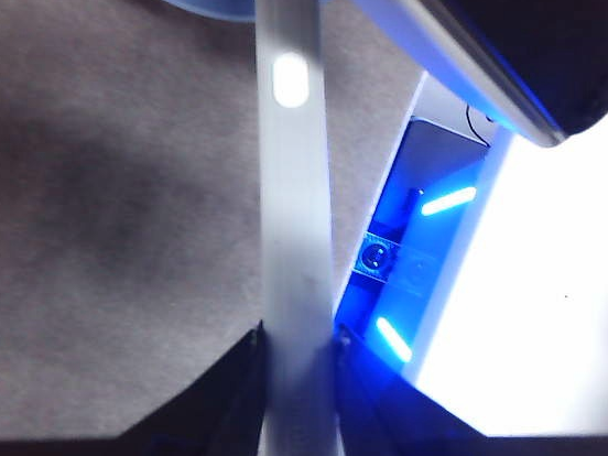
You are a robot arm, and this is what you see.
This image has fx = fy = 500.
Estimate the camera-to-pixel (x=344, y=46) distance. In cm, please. 24.1 cm
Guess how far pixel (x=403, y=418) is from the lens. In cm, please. 8.4 cm
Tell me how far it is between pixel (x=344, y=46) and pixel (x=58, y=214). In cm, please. 15.3 cm
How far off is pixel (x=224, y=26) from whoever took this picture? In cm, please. 23.5 cm
